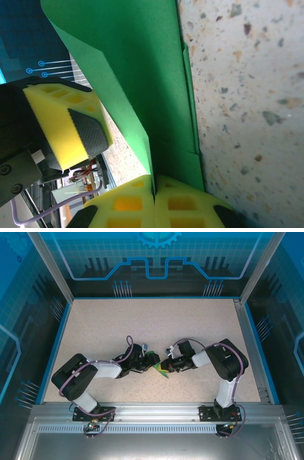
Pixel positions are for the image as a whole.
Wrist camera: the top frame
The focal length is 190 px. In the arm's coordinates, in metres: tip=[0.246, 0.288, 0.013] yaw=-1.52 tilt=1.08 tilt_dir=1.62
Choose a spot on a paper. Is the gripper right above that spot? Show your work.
Paper: pixel (143, 71)
Going straight down, the gripper lands at: (171, 178)
Offset right in the image ≈ -0.010 m
Offset up in the image ≈ 0.055 m
Image right, in the arm's axes = (cos(yaw), sin(yaw)) = (cos(-1.52), sin(-1.52)) = (0.051, -0.999)
Image up, in the arm's axes = (-sin(yaw), cos(yaw)) = (0.999, 0.051)
Move = offset right × image right + offset up × image up = -0.010 × (0.051, -0.999) + 0.055 × (0.999, 0.051) = (0.054, 0.013) m
Target = tip + move = (0.246, 0.288) + (0.054, 0.013) = (0.300, 0.301) m
Length of the move = √(0.054² + 0.013²) = 0.056 m
Lined up (within 0.02 m)? 0.056 ≥ 0.02, so no
